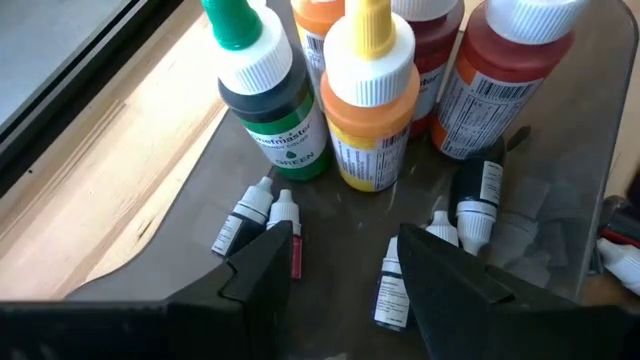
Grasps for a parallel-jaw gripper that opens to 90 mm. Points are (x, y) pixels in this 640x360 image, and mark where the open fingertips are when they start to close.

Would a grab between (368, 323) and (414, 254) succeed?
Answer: No

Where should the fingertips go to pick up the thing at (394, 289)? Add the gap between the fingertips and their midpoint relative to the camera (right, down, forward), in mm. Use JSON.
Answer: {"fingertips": [[356, 278], [429, 287]], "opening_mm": 36, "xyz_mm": [35, 50, 161]}

